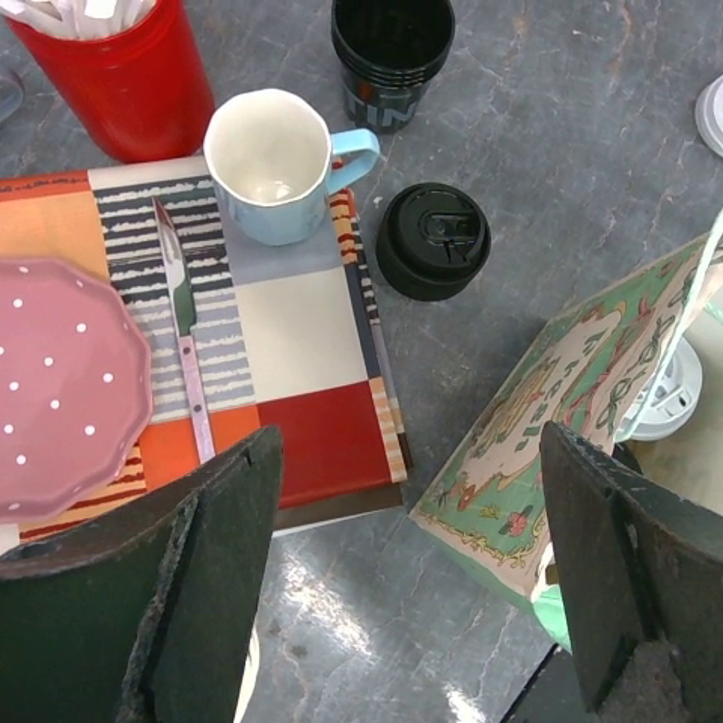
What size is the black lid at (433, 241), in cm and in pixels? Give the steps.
Physical size ≈ 9.2 cm
Endpoints: (407, 294), (459, 190)
Size in pixels = √((459 - 407)² + (294 - 190)²) = 116 px
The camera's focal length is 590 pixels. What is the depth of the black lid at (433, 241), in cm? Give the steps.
Depth = focal length · physical size / size in pixels = 590 · 9.2 / 116 = 46.8 cm
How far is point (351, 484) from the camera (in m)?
0.466
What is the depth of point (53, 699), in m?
0.062
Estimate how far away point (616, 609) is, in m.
0.091
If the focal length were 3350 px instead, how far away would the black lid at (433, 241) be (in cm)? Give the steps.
Depth = focal length · physical size / size in pixels = 3350 · 9.2 / 116 = 265.7 cm
